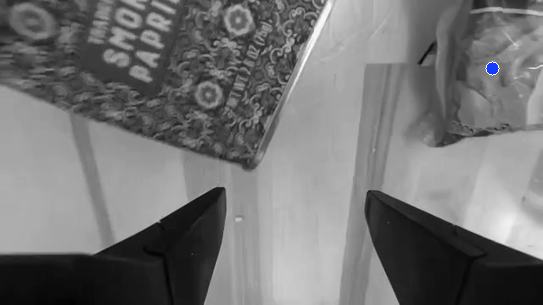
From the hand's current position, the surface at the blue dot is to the right.
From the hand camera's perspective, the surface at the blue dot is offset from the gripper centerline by 5 cm up.
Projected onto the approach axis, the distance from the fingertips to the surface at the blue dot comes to 2 cm.
